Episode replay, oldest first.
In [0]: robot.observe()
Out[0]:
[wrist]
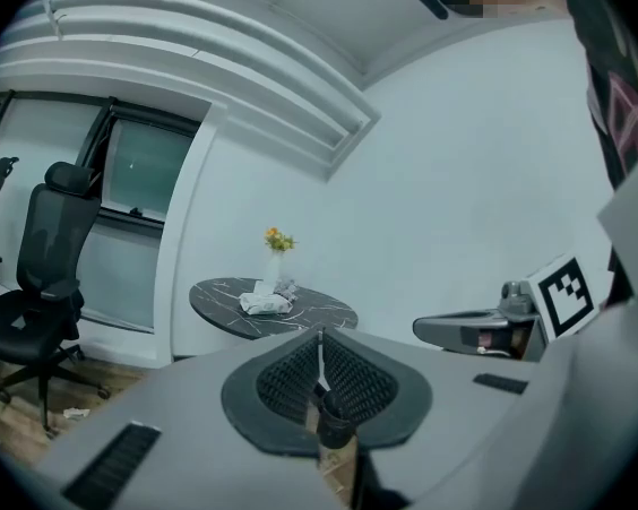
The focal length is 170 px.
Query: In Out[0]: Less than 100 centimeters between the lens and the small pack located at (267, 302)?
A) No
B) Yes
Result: B
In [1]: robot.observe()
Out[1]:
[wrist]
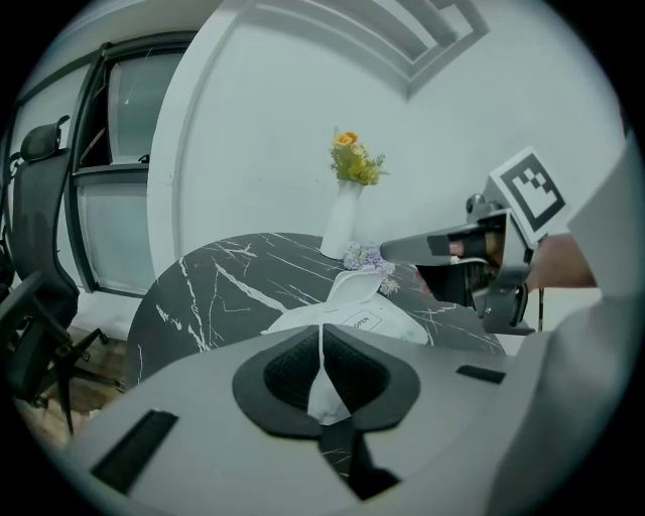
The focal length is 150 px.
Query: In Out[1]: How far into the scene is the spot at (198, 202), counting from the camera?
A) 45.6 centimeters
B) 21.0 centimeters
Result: A
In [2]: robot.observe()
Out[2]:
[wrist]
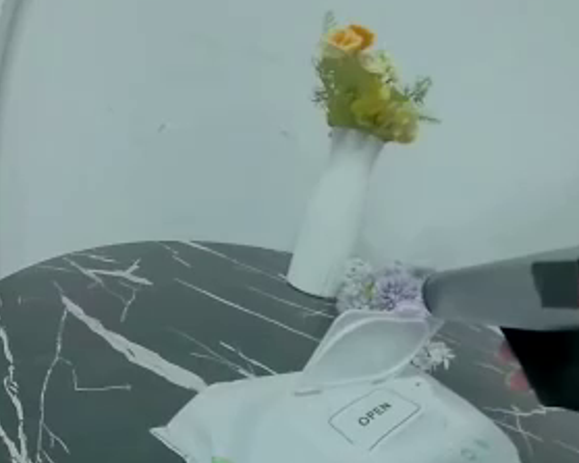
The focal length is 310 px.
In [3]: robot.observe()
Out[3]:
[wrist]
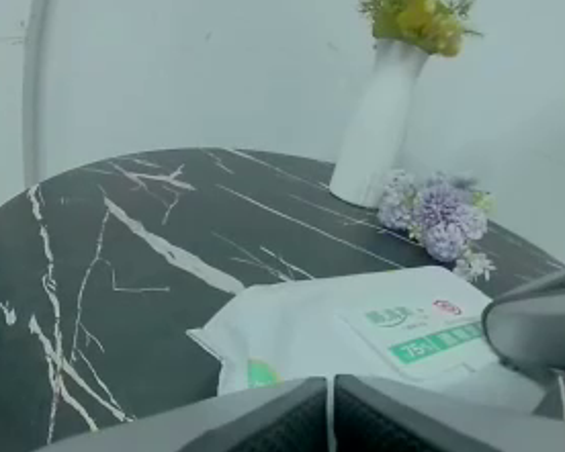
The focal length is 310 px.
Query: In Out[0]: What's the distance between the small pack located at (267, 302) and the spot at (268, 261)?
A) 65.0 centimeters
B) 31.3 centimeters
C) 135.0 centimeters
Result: A
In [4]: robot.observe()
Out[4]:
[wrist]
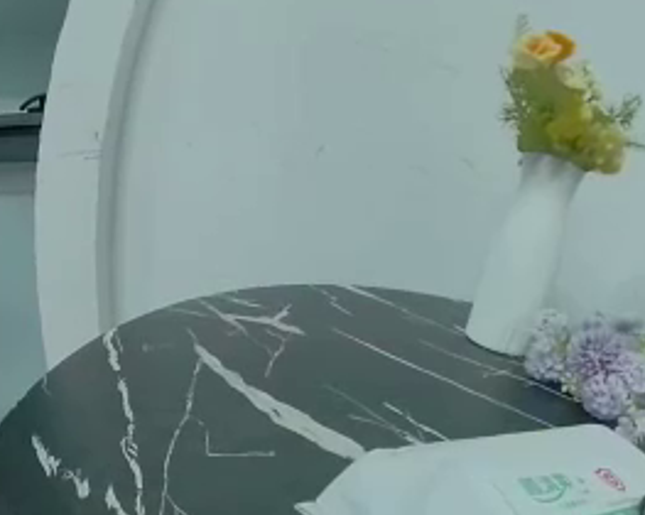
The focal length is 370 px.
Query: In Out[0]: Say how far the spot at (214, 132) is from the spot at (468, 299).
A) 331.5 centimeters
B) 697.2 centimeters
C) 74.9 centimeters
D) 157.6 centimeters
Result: D
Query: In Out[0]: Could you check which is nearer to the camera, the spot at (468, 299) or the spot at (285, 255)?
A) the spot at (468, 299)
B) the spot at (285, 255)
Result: A
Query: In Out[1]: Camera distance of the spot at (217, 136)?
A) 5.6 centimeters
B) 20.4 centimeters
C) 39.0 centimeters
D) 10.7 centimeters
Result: C
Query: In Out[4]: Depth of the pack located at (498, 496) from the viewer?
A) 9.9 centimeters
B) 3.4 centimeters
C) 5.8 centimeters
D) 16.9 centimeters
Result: A
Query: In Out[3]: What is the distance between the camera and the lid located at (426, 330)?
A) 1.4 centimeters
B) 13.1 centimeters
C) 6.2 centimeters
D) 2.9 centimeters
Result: B
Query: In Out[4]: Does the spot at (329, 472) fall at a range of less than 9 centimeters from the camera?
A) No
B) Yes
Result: A
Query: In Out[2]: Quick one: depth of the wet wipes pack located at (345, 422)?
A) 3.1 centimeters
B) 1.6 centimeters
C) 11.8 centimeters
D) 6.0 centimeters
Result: C
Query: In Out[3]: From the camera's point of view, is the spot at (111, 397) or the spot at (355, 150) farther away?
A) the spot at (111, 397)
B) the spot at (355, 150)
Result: B
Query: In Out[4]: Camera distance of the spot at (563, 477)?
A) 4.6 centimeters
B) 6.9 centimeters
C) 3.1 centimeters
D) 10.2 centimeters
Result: D
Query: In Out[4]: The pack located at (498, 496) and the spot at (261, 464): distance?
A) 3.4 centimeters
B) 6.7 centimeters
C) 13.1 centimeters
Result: C
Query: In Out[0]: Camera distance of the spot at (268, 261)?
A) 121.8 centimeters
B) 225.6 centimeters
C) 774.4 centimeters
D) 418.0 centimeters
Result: A
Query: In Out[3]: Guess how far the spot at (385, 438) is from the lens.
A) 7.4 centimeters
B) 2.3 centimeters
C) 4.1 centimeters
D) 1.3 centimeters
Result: A
